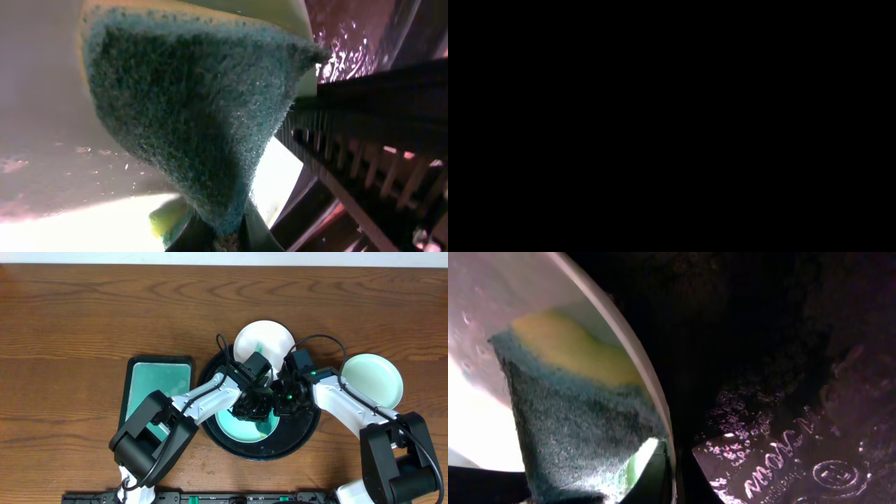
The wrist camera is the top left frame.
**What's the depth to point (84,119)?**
That's 8 cm.

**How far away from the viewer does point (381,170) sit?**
Somewhere near 8 cm.

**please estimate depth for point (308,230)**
I'd say 18 cm.

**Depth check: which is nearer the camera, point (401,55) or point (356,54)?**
Point (356,54) is nearer the lens.

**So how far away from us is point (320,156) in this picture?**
Around 8 cm.

